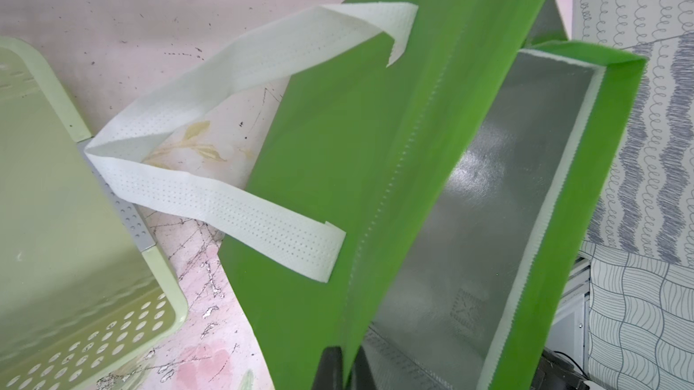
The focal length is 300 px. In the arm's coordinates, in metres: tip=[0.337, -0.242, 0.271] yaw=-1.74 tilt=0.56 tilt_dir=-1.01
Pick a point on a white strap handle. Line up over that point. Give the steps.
White strap handle: at (218, 206)
Where the gripper would land: (311, 320)
Gap right in the image ≈ -0.031 m
Gap up in the image ≈ 0.040 m
Image right, in the arm's axes = (cos(yaw), sin(yaw)) = (cos(-1.74), sin(-1.74)) = (-0.168, -0.986)
Image up, in the arm's axes = (-sin(yaw), cos(yaw)) = (0.986, -0.168)
Move = gap right × image right + gap up × image up = -0.031 × (-0.168, -0.986) + 0.040 × (0.986, -0.168) = (0.045, 0.024) m
Goal = tip + move = (0.337, -0.242) + (0.045, 0.024) = (0.382, -0.218) m
Length of the move = √(0.045² + 0.024²) = 0.051 m
Already lined up (within 0.02 m)? 0.051 ≥ 0.02, so no
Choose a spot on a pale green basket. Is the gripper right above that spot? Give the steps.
Pale green basket: at (52, 295)
Where the gripper would land: (311, 320)
Gap right in the image ≈ -0.162 m
Gap up in the image ≈ -0.049 m (as if seen from straight overhead; perspective puts the point's pixel above the landing spot)
Image right, in the arm's axes = (cos(yaw), sin(yaw)) = (cos(-1.74), sin(-1.74)) = (-0.168, -0.986)
Image up, in the arm's axes = (-sin(yaw), cos(yaw)) = (0.986, -0.168)
Move = gap right × image right + gap up × image up = -0.162 × (-0.168, -0.986) + (-0.049) × (0.986, -0.168) = (-0.021, 0.168) m
Goal = tip + move = (0.337, -0.242) + (-0.021, 0.168) = (0.316, -0.074) m
Length of the move = √((-0.021)² + 0.168²) = 0.169 m
Lined up (within 0.02 m)? 0.169 ≥ 0.02, so no
